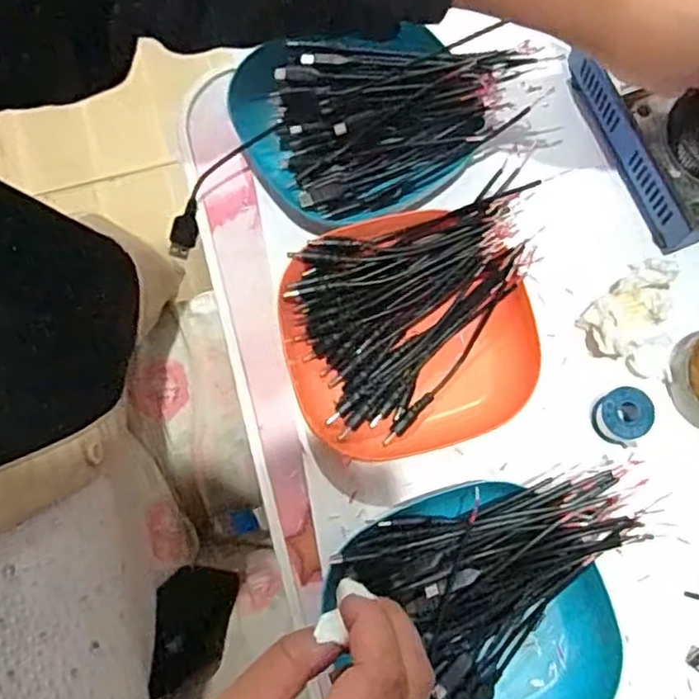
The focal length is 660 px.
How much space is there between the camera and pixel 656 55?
11.57 inches

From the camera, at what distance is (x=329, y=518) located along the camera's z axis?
37.9 centimetres

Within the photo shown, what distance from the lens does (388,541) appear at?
345mm

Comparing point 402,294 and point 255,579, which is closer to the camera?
point 402,294

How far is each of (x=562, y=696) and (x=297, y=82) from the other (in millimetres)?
387

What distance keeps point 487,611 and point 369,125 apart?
0.293 metres

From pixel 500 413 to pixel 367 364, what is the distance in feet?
0.265

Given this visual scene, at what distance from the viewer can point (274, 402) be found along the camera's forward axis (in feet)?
1.295

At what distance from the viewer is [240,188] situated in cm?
43.7

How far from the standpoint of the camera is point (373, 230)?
1.285 ft

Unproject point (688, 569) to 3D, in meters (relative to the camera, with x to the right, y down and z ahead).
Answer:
(0.194, 0.126, 0.355)

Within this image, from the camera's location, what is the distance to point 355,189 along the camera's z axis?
41.8 cm

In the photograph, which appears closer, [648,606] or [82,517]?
[82,517]

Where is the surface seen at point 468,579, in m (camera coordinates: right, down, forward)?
(0.062, 0.120, 0.337)

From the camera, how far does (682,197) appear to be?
0.377 m

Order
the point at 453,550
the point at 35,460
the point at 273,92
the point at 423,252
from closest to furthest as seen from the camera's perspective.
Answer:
the point at 35,460 < the point at 453,550 < the point at 423,252 < the point at 273,92

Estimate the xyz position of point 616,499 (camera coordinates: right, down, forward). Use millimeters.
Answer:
(139, 78, 328)

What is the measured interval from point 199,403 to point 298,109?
7.97 inches

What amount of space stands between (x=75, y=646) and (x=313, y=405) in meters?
0.166

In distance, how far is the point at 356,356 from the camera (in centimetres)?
38.4

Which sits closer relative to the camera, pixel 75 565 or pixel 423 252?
pixel 75 565

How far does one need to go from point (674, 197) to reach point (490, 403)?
6.68 inches

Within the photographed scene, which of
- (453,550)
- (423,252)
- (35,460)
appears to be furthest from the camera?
(423,252)
